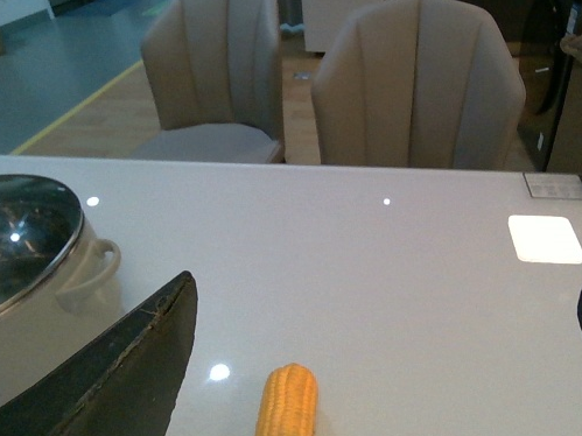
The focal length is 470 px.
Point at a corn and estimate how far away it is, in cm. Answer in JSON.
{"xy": [285, 415], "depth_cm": 37.4}
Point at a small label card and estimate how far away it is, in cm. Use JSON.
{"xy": [572, 185], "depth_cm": 76.8}
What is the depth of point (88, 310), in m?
0.423
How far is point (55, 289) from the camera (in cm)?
39.4
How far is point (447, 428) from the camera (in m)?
0.423
